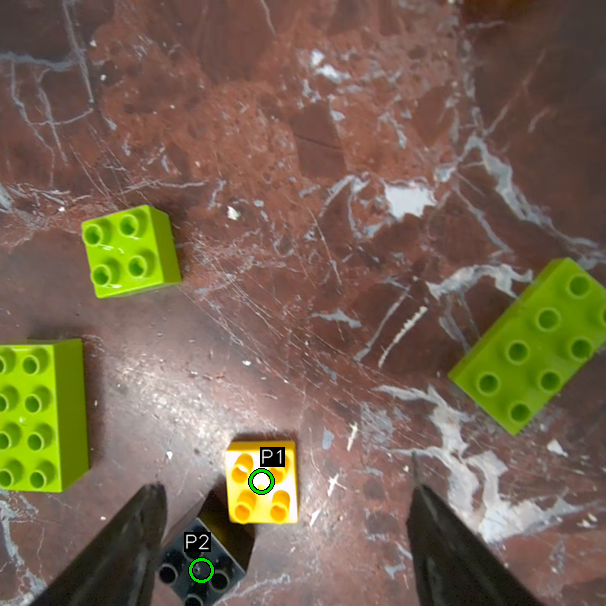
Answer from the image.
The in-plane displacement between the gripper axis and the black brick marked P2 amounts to 4 cm to the left and 8 cm down.
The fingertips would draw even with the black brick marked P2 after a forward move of 2 cm.
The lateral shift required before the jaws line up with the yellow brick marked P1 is 1 cm to the left.
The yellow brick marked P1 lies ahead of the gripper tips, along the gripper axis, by 4 cm.
